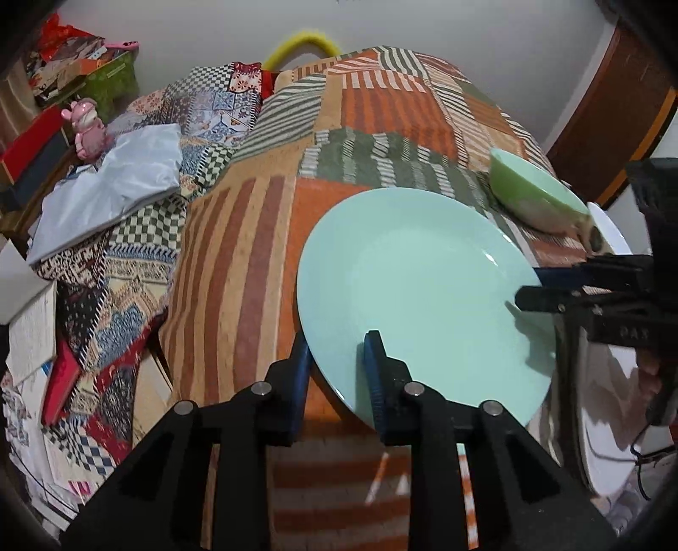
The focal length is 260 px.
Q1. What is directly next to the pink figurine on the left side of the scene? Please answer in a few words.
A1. A shiny, pale silvery item

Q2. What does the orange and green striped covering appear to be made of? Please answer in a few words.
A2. Fabric

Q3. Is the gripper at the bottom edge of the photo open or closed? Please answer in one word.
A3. Open

Q4. Find the distance between the mint-green plate at [415, 292] and the camera. Give it in millimetres. No need to be exact. Digits only.
A4. 152

